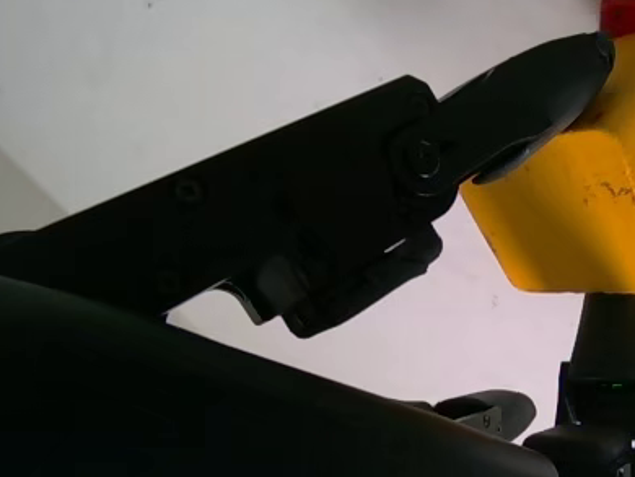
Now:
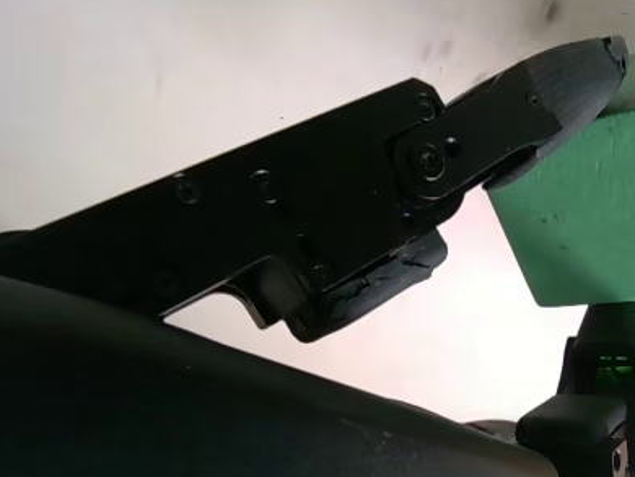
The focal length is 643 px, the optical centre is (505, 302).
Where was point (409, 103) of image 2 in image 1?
on the gripper
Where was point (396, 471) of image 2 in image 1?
on the gripper
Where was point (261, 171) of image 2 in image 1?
on the gripper
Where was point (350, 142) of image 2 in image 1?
on the gripper
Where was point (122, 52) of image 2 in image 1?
out of view
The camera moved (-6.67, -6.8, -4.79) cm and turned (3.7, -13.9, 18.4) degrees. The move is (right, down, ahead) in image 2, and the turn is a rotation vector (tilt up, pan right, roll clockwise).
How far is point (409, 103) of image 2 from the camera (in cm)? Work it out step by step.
In image 1: it moves with the camera, so can't triangulate
Depth by eye ≈ 9.2 cm
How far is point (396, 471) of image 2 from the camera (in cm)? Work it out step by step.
In image 1: it moves with the camera, so can't triangulate
Depth by eye ≈ 7.1 cm
